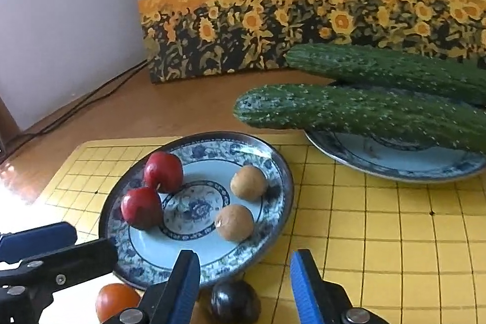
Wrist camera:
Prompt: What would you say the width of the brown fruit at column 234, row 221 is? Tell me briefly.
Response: My estimate is 2.4 centimetres.

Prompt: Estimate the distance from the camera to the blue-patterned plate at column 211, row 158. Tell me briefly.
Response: Roughly 25.8 centimetres.

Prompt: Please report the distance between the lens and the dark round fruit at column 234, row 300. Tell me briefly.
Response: 14.2 centimetres or so.

